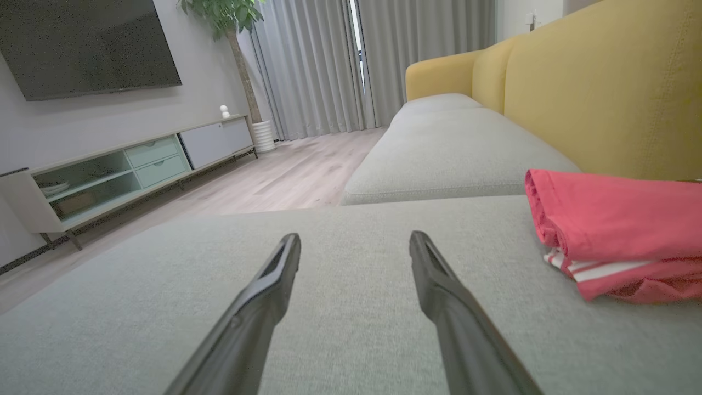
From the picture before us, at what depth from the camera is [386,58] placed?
10.714 feet

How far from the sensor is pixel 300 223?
17.21 inches

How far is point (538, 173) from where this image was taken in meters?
0.293

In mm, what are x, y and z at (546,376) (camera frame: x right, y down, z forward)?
(125, 101, 168)

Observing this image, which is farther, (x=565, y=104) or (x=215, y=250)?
(x=565, y=104)

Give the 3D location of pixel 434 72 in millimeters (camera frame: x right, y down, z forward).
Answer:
(755, -1332, 2424)

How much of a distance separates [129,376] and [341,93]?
3.808m

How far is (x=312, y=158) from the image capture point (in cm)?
259.3

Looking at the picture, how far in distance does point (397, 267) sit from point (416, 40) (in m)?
3.606

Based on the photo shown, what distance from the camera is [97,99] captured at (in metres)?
1.897

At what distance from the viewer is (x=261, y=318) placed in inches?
2.84

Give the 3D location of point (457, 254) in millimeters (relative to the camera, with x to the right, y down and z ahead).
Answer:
(112, 38, 284)

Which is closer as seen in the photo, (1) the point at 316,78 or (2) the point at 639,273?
(2) the point at 639,273

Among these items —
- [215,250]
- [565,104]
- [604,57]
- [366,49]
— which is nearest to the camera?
[215,250]

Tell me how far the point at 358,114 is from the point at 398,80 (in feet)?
2.135

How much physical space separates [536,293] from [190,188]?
2697 mm

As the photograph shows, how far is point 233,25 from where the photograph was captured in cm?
287.6

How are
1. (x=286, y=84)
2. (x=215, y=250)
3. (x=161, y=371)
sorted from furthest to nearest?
(x=286, y=84) > (x=215, y=250) > (x=161, y=371)

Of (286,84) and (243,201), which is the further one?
(286,84)

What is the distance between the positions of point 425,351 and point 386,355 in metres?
0.028

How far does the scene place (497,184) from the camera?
55.1cm

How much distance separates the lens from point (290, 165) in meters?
2.499

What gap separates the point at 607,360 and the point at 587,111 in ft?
2.082
